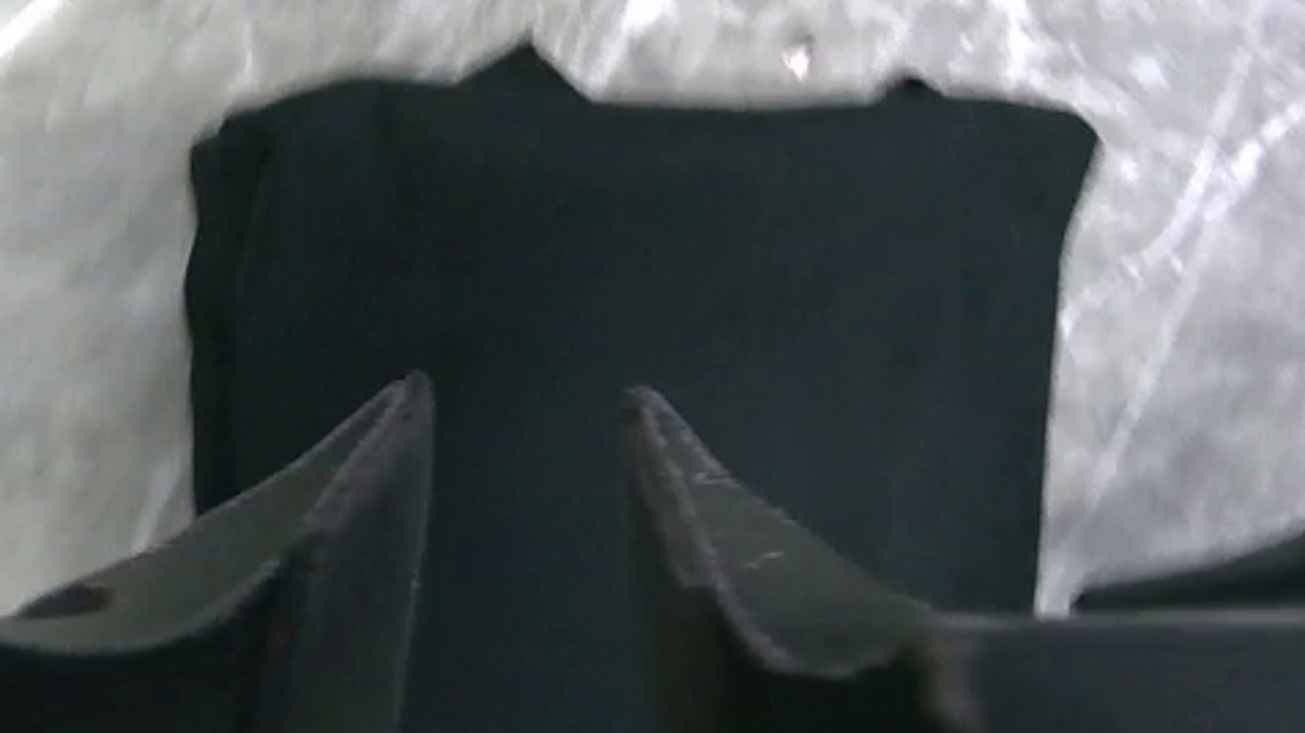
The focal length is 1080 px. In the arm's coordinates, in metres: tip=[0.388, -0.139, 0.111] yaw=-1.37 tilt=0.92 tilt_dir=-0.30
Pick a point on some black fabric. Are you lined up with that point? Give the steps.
Black fabric: at (827, 274)
Going straight down, the gripper lands at: (314, 324)
Gap right in the picture ≈ 0.144 m
Gap up in the picture ≈ 0.004 m
Picture right, in the arm's axes = (cos(yaw), sin(yaw)) = (cos(-1.37), sin(-1.37)) = (0.199, -0.980)
Picture up, in the arm's axes = (-sin(yaw), cos(yaw)) = (0.980, 0.199)
Move = gap right × picture right + gap up × picture up = 0.144 × (0.199, -0.980) + 0.004 × (0.980, 0.199) = (0.033, -0.140) m
Target = tip + move = (0.388, -0.139) + (0.033, -0.140) = (0.421, -0.279) m
Distance to move = √(0.033² + (-0.140)²) = 0.144 m
Lined up (within 0.02 m)? 0.144 ≥ 0.02, so no
